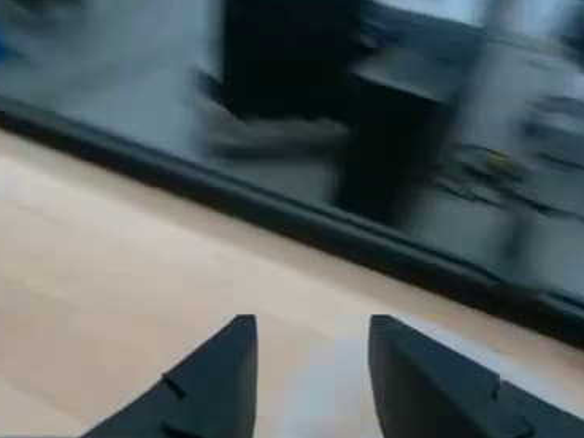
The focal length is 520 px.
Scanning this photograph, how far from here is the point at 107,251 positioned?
0.917 feet

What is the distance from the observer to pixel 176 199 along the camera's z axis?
332mm

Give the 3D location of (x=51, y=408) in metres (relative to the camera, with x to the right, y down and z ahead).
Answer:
(-0.096, 0.076, 0.196)

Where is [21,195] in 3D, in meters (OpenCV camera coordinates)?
(-0.167, -0.014, 0.307)

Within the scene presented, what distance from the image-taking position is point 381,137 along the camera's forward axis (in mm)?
1538

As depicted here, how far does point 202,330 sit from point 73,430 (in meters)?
0.07

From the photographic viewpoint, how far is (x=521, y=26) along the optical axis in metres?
2.79

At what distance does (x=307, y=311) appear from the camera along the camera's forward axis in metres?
0.27

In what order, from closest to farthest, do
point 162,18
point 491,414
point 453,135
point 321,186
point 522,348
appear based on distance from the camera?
point 491,414, point 522,348, point 453,135, point 321,186, point 162,18

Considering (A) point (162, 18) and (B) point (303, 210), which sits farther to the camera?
(A) point (162, 18)

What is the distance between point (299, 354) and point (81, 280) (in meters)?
0.12

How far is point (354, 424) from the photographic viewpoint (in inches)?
8.46

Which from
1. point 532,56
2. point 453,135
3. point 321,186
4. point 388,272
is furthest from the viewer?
point 532,56

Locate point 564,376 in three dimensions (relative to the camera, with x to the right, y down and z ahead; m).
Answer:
(0.135, 0.079, 0.259)

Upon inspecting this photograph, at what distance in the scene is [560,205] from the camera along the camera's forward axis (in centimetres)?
232.1

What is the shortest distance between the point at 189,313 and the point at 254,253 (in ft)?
0.20

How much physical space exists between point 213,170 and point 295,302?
118 mm

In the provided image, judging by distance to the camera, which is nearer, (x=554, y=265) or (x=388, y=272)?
(x=388, y=272)

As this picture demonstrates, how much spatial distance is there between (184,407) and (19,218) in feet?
0.88

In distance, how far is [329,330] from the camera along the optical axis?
0.26 meters

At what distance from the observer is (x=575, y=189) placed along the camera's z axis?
2.48 metres

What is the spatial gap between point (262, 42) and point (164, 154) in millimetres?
1742

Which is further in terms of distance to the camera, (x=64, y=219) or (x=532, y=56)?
(x=532, y=56)
